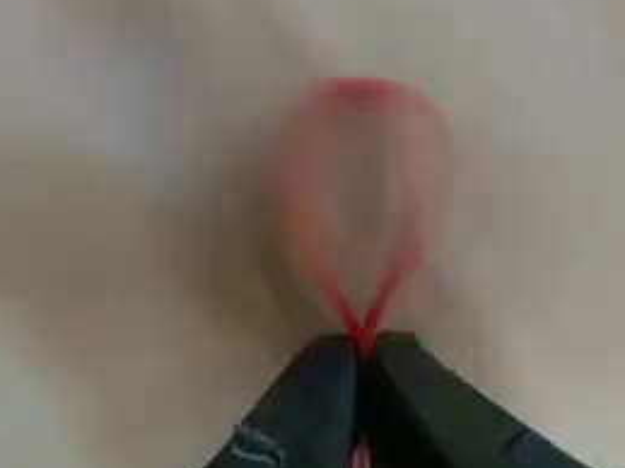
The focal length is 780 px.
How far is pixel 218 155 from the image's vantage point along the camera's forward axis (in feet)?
0.349

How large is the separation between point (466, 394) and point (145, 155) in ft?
0.173

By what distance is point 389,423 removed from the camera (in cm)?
8.7

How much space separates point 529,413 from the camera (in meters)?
0.115

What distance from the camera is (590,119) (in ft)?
0.348

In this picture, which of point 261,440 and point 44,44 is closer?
point 261,440

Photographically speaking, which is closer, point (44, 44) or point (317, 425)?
point (317, 425)

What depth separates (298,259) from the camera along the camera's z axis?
0.360 feet

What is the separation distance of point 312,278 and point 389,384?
0.027 metres

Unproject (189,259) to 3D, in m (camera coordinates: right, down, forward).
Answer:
(-0.017, 0.004, 0.109)

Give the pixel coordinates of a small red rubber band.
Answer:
[358,191]

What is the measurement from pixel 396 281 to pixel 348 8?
1.48 inches

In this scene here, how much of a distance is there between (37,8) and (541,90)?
0.220ft

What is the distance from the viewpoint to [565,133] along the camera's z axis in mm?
106

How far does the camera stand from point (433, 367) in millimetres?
92

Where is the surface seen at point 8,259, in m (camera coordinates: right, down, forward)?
(-0.043, 0.004, 0.109)

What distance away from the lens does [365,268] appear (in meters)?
0.110
